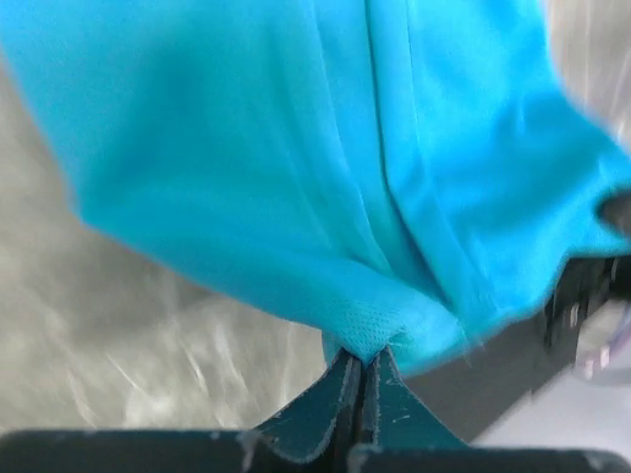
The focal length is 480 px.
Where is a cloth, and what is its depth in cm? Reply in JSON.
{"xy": [378, 170], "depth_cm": 21.1}
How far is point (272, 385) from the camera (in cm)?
22.8
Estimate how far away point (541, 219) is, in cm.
20.2
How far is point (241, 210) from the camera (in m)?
0.172
